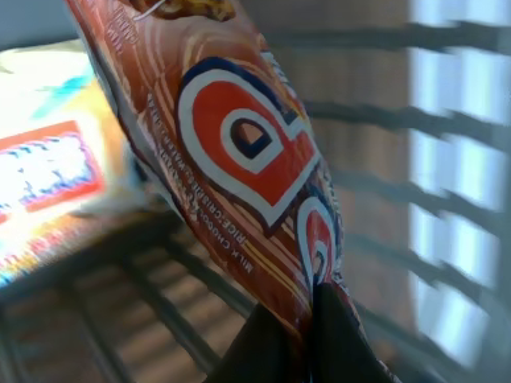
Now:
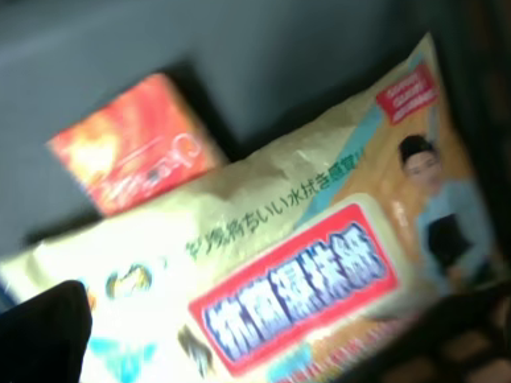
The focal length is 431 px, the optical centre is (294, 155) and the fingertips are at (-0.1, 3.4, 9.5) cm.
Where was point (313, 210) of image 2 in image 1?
[36, 115]
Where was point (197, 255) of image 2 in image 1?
out of view
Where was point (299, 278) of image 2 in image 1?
[11, 169]
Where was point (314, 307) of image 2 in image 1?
[23, 197]
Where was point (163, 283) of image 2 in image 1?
out of view
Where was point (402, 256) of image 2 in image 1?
[110, 167]
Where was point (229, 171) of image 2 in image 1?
out of view
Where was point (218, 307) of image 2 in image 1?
out of view
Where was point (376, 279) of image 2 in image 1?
[85, 182]
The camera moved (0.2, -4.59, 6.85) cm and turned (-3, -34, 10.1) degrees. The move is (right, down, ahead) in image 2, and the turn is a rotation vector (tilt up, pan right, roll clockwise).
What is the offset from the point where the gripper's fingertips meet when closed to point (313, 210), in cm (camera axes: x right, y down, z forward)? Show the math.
In image 1: (36, 115)
Lens distortion: small
With the camera's turn undone = (36, 115) rotated by (3, 34, -10.1) degrees = (311, 118)
Parallax in y = 118 - 210 = -92 px
Pixels from centre = 118 - 155 = -37 px
Depth = (focal length * move down - pixels from centre * move ahead) / parallax = (431 * (-4.59) - (-37) * 6.85) / (-92) = (-1978.29 - (-253.45)) / (-92) = -1724.84 / (-92) = 18.7 cm
Right of the camera = (x - centre x) * depth / focal length = (313 - 294) * 18.7 / 431 = 0.8 cm
Down from the camera = (y - centre y) * depth / focal length = (210 - 155) * 18.7 / 431 = 2.4 cm
From the fingertips = (right, down, depth) - fingertips = (0.8, 2.4, 18.7) - (-0.1, 3.4, 9.5) = (0.9, -1.0, 9.2) cm
Between the fingers? no
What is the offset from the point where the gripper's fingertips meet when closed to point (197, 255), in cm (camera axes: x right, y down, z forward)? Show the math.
In image 1: out of view, so can't triangulate
Depth ~ 17.3 cm
Right of the camera = (x - centre x) * depth / focal length = (197 - 294) * 17.3 / 431 = -3.9 cm
Down from the camera = (y - centre y) * depth / focal length = (255 - 155) * 17.3 / 431 = 4.0 cm
From the fingertips = (right, down, depth) - fingertips = (-3.9, 4.0, 17.3) - (-0.1, 3.4, 9.5) = (-3.8, 0.6, 7.8) cm
Between the fingers? no
